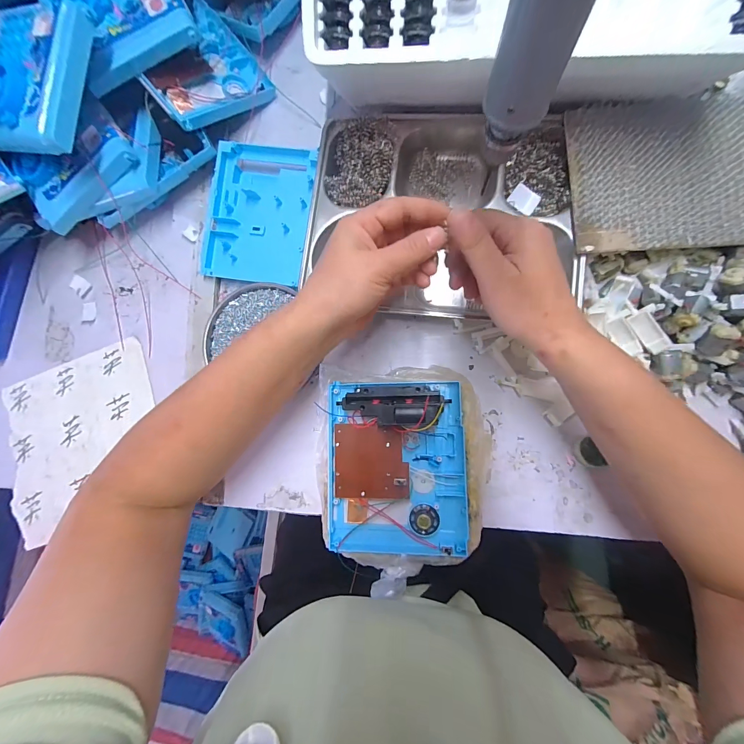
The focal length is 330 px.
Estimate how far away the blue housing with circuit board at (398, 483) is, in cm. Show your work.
Endpoints: (398, 381), (398, 556)
Physical span ~ 16.8 cm
Span in pixels = 556 - 381 = 175 px
Depth = focal length * physical span / span in pixels = 330 * 16.8 / 175 = 31.7 cm
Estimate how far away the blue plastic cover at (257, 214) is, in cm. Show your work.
Endpoints: (267, 146), (248, 282)
Physical span ~ 16.3 cm
Span in pixels = sqrt((267 - 248)**2 + (282 - 146)**2) = 137 px
Depth = focal length * physical span / span in pixels = 330 * 16.3 / 137 = 39.3 cm
